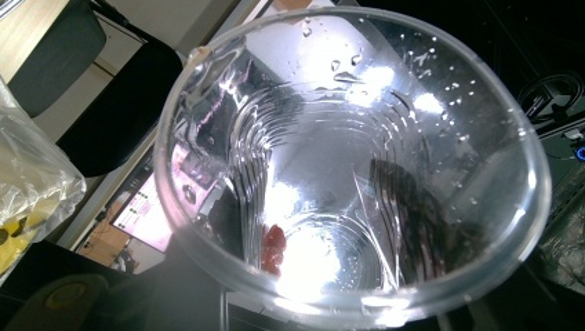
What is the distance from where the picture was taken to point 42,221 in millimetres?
250

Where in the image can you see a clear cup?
(352, 173)

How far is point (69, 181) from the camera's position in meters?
0.248

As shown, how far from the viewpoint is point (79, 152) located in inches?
31.73

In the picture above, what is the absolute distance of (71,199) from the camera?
25.8 centimetres

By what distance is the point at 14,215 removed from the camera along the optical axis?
0.755ft

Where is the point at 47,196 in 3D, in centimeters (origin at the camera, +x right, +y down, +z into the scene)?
(-19.8, 2.6, 24.2)

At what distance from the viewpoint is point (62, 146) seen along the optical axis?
804 millimetres

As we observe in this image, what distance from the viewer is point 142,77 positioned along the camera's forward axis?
0.846 meters

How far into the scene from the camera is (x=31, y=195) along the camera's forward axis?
0.233 meters

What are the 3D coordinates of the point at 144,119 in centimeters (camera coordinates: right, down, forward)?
(-40.9, -12.7, 82.8)
